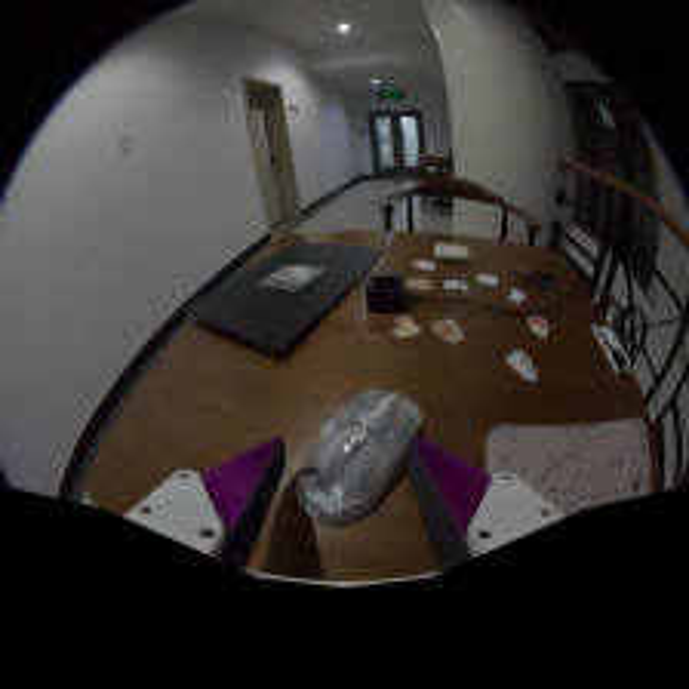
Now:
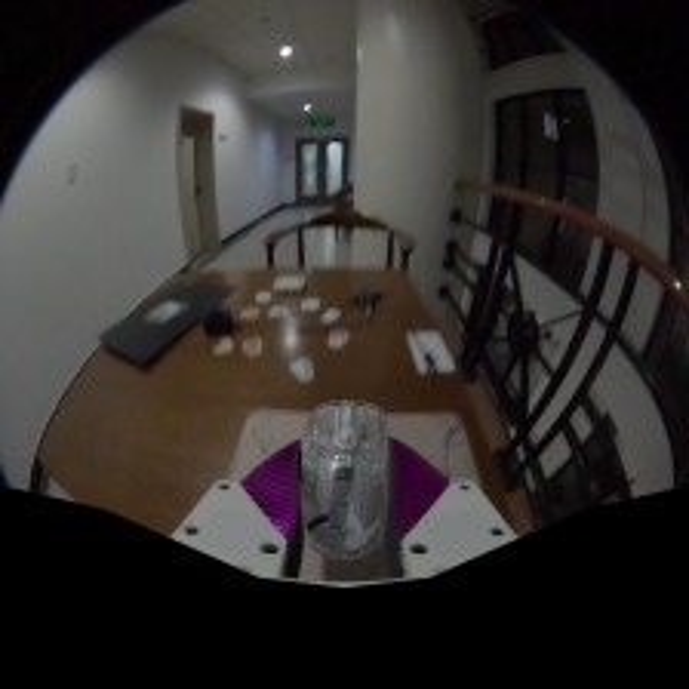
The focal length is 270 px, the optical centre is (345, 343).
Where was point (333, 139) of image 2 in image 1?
[406, 113]
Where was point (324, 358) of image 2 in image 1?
[536, 350]
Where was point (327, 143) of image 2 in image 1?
[400, 116]
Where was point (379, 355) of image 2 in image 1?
[582, 350]
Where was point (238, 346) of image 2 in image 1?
[426, 329]
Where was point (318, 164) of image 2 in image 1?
[393, 137]
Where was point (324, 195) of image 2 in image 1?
[403, 167]
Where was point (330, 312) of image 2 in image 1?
[514, 291]
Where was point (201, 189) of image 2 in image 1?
[277, 159]
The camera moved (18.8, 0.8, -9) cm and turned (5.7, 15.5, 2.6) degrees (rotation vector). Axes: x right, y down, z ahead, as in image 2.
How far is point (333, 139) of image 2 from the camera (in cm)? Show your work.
Same point in image 1: (406, 113)
Lens distortion: too large to triangulate
Estimated depth ≈ 516.0 cm
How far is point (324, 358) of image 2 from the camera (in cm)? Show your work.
Same point in image 1: (536, 350)
Lens distortion: too large to triangulate
Estimated depth ≈ 41.0 cm
